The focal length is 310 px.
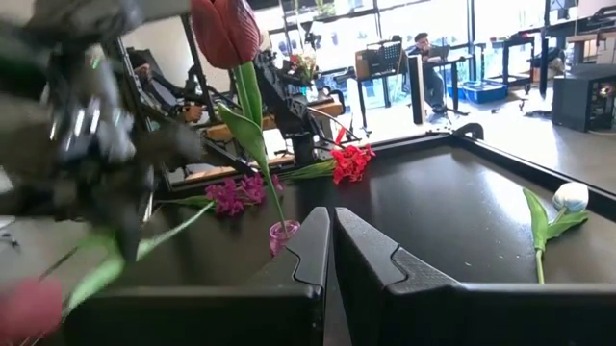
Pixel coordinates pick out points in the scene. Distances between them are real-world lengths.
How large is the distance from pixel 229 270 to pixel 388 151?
0.48 metres

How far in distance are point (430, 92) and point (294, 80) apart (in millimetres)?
3471

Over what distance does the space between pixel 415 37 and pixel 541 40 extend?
1.35 metres

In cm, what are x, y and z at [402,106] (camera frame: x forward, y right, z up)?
(371.2, 113.6, 79.0)

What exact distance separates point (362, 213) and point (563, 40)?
408.4 cm

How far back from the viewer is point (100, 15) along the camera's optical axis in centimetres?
29.6

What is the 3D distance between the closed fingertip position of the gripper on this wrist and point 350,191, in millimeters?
512

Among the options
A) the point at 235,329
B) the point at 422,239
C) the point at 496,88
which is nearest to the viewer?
the point at 235,329

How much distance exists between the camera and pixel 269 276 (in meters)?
0.06

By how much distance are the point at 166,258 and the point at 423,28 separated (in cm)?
392.0

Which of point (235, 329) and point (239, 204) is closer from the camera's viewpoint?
point (235, 329)

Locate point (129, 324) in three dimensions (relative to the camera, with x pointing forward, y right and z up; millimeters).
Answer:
(33, -19, -16)

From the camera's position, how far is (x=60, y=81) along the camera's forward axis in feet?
0.90

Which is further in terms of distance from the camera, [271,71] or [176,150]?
[271,71]

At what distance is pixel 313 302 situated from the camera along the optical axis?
3.4 centimetres

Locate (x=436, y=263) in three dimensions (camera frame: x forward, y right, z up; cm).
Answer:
(37.8, 15.7, -11.1)

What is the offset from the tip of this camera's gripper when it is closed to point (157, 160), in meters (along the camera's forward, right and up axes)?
(0.162, -0.141, 0.029)

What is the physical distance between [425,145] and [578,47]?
3.59 metres

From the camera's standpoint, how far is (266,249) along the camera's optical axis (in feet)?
1.56

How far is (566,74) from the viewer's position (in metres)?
2.89

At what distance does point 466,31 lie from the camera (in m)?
3.61

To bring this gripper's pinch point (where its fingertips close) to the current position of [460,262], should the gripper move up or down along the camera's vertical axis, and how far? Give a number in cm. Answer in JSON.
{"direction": "down", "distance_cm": 9.0}

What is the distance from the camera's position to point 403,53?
3.52 meters

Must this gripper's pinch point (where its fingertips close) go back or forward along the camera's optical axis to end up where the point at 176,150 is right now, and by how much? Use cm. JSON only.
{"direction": "forward", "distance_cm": 16.6}

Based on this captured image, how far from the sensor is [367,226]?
0.288 feet

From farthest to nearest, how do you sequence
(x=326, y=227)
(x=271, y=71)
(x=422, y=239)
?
(x=271, y=71) → (x=422, y=239) → (x=326, y=227)

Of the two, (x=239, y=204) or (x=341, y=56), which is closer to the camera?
(x=239, y=204)
